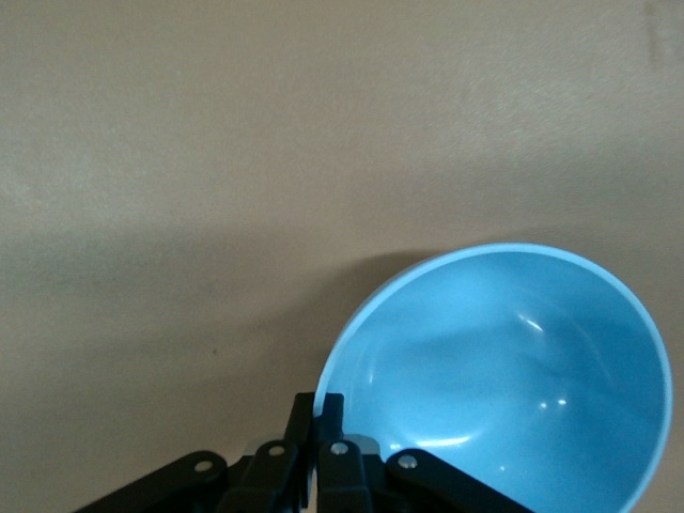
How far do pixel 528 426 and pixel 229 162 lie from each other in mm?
177

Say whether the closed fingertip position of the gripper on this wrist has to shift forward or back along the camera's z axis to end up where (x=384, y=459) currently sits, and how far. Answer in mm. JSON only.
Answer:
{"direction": "forward", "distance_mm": 23}

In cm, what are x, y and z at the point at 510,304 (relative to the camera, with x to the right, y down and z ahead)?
(7.0, 1.8, 17.5)

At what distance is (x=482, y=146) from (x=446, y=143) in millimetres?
17

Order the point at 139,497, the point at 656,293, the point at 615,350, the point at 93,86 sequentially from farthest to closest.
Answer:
the point at 656,293 → the point at 93,86 → the point at 615,350 → the point at 139,497

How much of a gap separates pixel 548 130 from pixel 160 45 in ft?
0.569

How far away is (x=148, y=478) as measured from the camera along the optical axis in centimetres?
10.5

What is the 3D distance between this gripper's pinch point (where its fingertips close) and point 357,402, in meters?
0.022

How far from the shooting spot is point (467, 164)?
0.187 m

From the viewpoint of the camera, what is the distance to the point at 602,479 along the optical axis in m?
0.157

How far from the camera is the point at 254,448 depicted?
0.123 metres

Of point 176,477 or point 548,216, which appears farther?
point 548,216

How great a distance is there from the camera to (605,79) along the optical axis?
0.182 meters

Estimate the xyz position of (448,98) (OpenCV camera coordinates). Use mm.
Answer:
(45, -71, 182)

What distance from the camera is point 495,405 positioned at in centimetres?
18.9

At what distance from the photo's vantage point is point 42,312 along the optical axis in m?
0.193

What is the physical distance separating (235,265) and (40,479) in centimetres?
15.1

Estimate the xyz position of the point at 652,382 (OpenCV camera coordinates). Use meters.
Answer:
(0.109, 0.043, 0.145)

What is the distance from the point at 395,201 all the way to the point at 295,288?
0.061 m

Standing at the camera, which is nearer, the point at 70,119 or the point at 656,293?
the point at 70,119

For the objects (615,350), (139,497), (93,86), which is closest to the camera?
(139,497)

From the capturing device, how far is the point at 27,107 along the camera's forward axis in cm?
17.7

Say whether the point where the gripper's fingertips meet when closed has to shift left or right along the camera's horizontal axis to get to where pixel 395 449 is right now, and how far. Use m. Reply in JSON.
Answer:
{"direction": "right", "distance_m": 0.033}

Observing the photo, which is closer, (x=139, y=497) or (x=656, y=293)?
(x=139, y=497)

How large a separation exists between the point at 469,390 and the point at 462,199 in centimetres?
8.8

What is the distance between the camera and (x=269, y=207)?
187mm

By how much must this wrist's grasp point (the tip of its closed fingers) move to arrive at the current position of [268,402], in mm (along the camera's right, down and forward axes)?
(-27, 7, 38)
